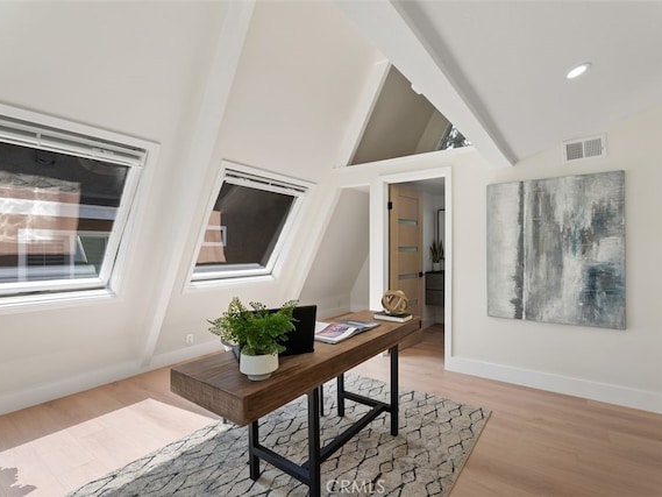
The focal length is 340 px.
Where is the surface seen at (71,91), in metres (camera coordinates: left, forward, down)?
(1.58, 2.14, -0.96)

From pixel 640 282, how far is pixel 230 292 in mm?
3875

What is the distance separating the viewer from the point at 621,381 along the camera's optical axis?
267cm

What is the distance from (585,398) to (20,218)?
448 cm

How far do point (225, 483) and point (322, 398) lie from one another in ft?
3.16

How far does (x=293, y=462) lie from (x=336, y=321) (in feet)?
2.70

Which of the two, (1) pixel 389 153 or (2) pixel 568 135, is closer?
(2) pixel 568 135

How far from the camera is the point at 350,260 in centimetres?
575

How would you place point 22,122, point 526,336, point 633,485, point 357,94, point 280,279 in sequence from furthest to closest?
point 280,279
point 357,94
point 526,336
point 22,122
point 633,485

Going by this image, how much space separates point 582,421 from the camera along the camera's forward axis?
244cm

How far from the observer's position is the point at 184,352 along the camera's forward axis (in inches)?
154

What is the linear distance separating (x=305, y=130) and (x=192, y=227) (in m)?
1.49

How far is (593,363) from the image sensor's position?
278cm

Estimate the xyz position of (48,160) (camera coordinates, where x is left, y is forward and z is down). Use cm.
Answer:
(188, 235, -59)

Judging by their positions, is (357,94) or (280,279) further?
(280,279)

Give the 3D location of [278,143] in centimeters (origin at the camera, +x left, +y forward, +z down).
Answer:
(52, 346, -105)

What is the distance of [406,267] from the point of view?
4292 mm

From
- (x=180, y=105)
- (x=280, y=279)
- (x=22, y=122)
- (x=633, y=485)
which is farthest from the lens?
(x=280, y=279)

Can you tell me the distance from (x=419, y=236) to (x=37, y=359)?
162 inches

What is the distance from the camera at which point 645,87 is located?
222 centimetres

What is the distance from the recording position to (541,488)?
181cm

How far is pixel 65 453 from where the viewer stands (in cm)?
223

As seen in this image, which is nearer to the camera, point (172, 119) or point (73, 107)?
point (73, 107)
